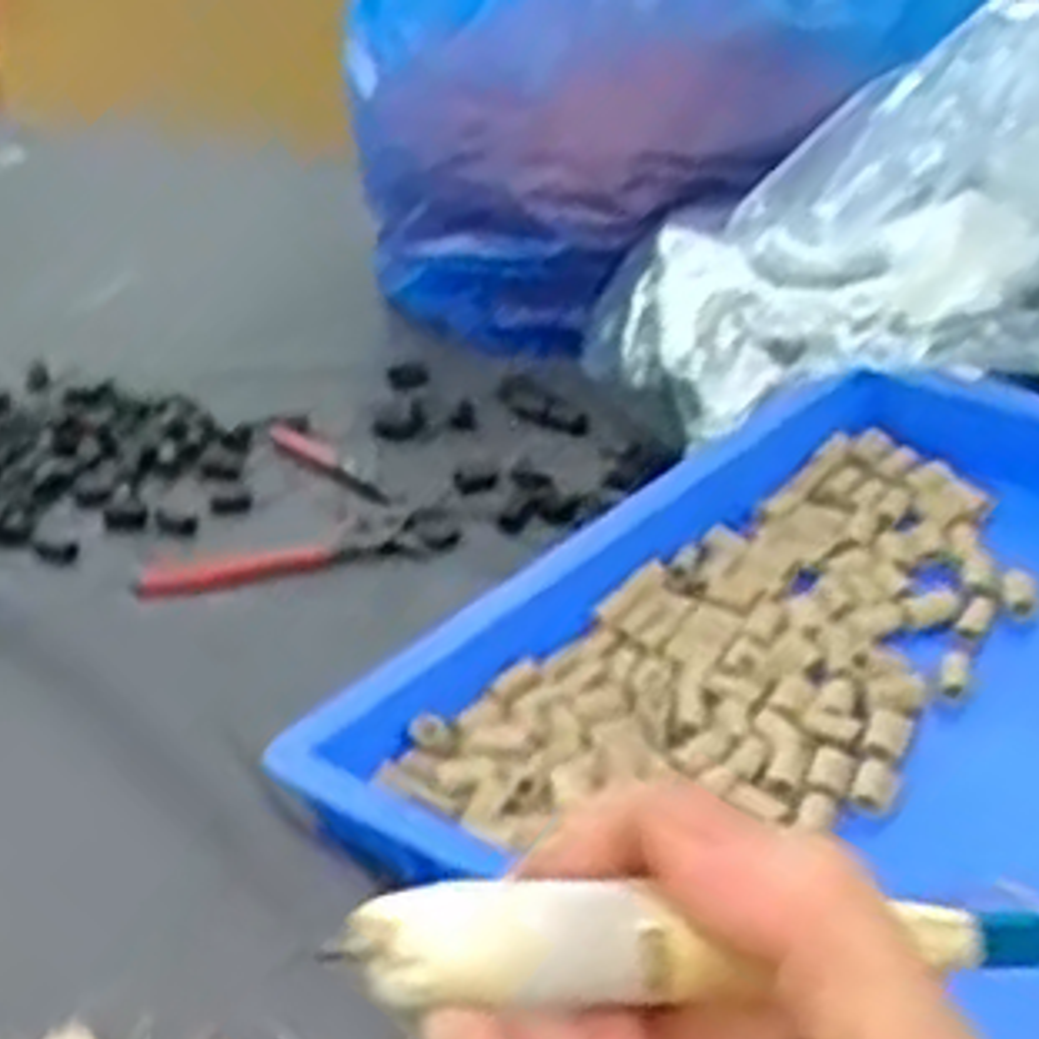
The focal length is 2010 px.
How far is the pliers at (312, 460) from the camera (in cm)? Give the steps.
Edge pixels: (131, 586), (454, 524)
True span parallel to the image plane ≈ 15.0 cm
Apparent span = √((454 - 131)² + (586 - 524)²) = 329 px
Distance = focal length · true span / apparent span = 2010 · 15.0 / 329 = 91.6 cm
